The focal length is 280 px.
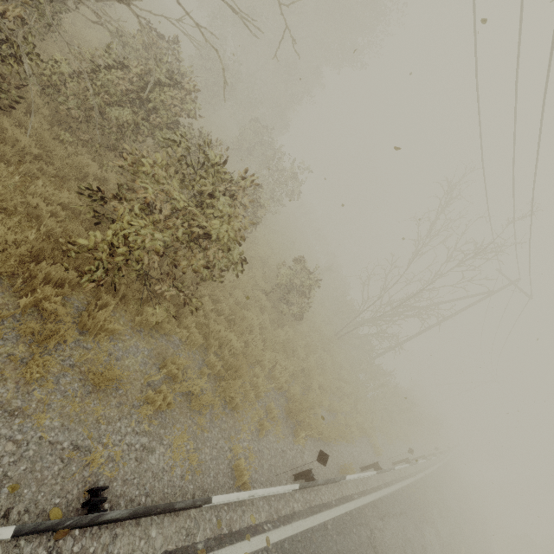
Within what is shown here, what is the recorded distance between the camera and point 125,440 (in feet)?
13.4

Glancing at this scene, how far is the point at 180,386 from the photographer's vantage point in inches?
212

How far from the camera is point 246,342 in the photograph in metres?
8.55

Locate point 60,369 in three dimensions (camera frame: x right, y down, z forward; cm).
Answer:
(-302, 129, 386)

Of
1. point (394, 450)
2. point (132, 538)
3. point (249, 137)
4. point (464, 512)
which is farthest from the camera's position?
point (464, 512)

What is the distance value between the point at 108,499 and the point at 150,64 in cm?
847

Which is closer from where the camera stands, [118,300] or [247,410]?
[118,300]

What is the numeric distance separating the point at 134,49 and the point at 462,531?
30.1 m

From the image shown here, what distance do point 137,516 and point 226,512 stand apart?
1910 mm

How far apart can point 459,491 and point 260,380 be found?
97.6 ft

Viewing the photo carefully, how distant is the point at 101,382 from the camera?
407 cm

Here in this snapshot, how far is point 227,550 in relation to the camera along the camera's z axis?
4.31 metres

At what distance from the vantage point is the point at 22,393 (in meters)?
3.38

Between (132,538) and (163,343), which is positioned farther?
(163,343)

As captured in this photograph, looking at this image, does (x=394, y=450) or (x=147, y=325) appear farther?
(x=394, y=450)

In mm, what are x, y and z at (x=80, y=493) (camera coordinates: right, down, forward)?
(-2365, 2616, 3342)

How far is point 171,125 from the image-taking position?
7434 millimetres

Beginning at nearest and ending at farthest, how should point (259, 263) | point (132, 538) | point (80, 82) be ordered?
point (132, 538) → point (80, 82) → point (259, 263)

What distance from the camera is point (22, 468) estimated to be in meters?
3.04

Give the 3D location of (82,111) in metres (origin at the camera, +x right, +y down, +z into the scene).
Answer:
(-4.69, -4.00, 6.68)

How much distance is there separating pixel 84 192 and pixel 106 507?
582cm
